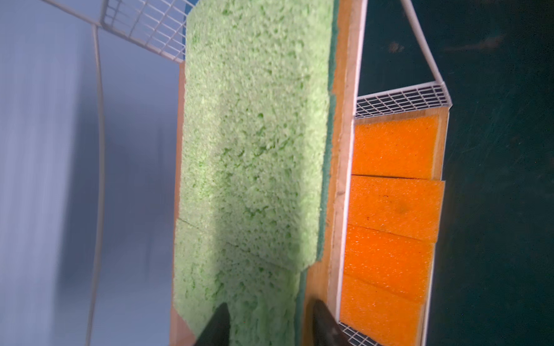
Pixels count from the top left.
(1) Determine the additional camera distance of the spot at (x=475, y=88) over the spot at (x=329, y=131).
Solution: Approximately 172 mm
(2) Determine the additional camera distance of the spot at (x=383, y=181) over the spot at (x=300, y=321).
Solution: Approximately 204 mm
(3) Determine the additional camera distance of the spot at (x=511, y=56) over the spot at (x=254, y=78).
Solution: Approximately 141 mm
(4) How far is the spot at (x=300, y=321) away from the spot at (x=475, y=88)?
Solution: Approximately 320 mm
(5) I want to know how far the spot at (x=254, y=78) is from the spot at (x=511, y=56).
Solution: Approximately 305 mm
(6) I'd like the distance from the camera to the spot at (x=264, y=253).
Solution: Approximately 91 mm
